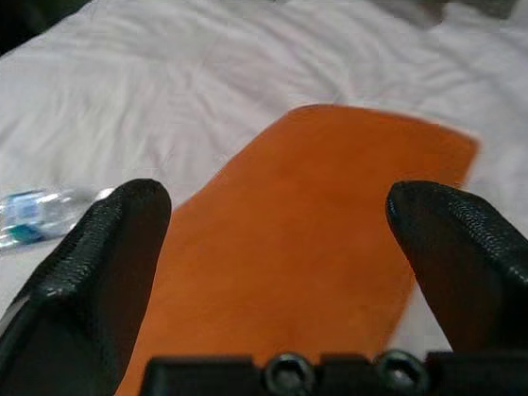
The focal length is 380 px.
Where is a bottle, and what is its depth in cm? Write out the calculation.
Pixel: (32, 216)
Endpoints: (26, 192), (38, 241)
Apparent size = √((38 - 26)² + (241 - 192)²) = 50 px
True size ≈ 5.7 cm
Distance = focal length × true size / apparent size = 380 × 5.7 / 50 = 43.3 cm
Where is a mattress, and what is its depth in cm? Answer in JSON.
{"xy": [156, 81], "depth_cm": 66.7}
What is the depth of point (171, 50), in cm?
75.2
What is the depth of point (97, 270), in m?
0.063
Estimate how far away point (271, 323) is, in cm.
22.6
